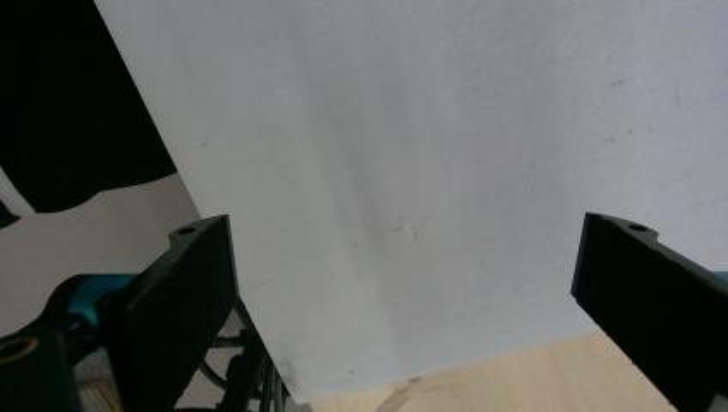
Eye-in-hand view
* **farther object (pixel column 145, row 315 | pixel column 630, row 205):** pixel column 630, row 205
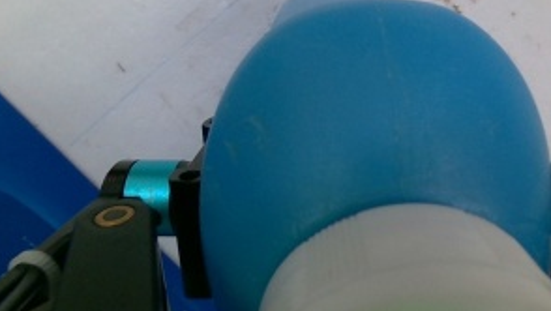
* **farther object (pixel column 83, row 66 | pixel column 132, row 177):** pixel column 83, row 66
